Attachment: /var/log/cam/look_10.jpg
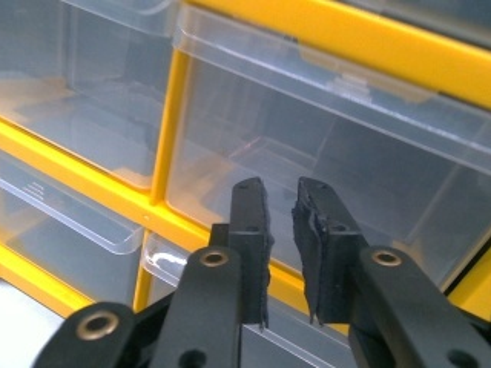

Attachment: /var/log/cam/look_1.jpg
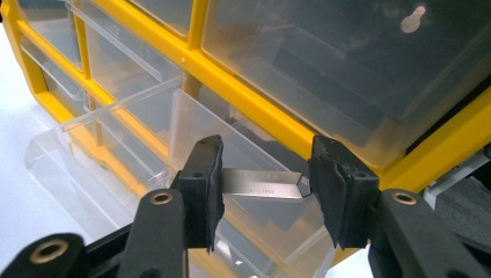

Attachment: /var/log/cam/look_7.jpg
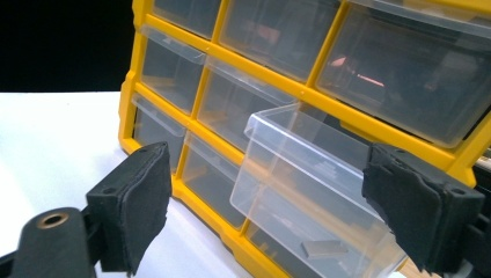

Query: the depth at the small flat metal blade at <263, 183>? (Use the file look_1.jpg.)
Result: 90 mm
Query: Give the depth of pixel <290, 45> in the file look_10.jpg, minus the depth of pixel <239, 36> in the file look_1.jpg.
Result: -26 mm
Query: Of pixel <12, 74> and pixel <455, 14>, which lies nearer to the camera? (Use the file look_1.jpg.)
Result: pixel <455, 14>
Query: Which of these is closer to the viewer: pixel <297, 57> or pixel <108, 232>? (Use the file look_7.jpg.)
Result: pixel <108, 232>
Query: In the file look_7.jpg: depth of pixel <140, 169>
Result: 75 mm
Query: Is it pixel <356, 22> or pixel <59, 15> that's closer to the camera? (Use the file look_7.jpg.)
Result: pixel <356, 22>
